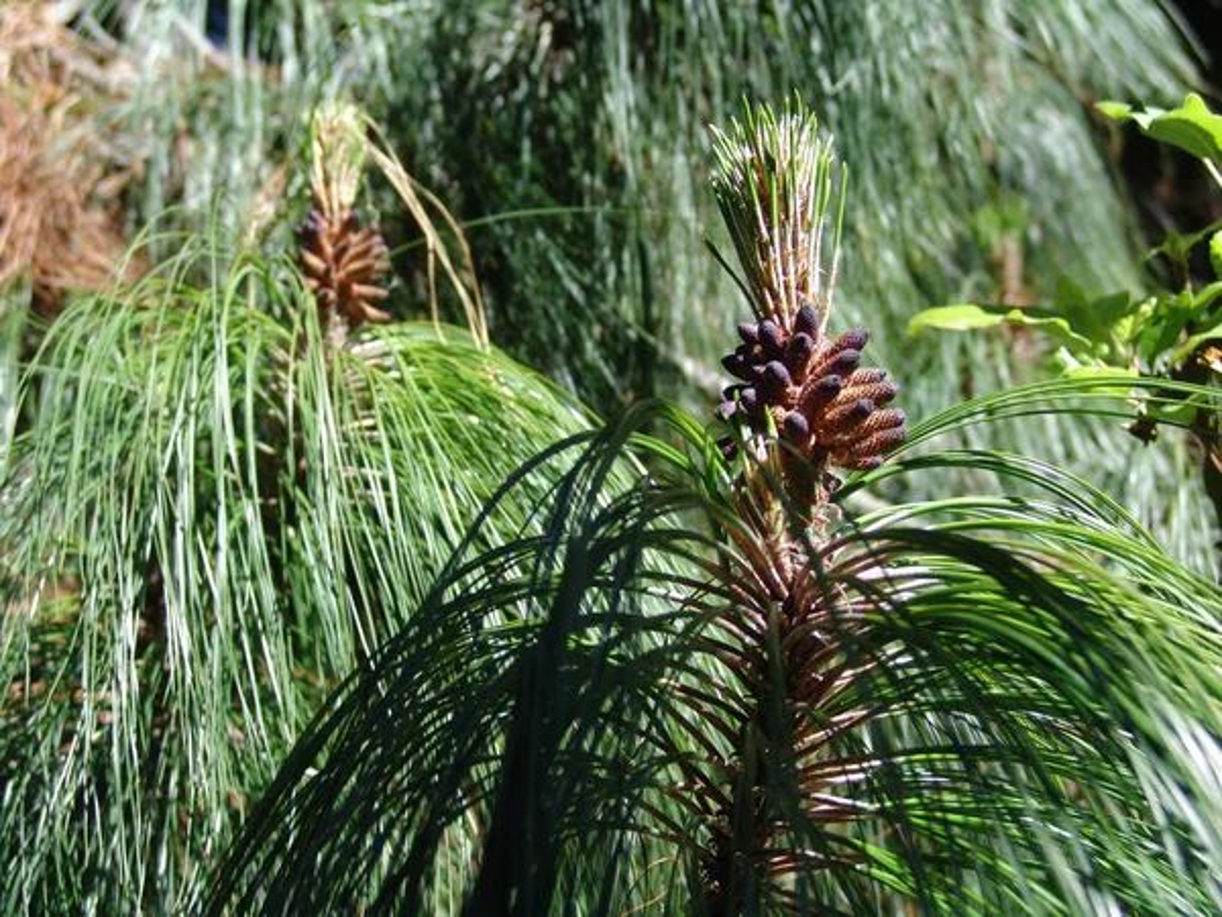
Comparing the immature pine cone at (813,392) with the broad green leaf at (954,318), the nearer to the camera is the immature pine cone.
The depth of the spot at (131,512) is 986 mm.
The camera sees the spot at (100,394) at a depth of 1029 mm.
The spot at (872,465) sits 813 mm from the camera.
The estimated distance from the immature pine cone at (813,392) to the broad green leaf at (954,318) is 221 mm.
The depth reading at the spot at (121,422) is 1040 mm.
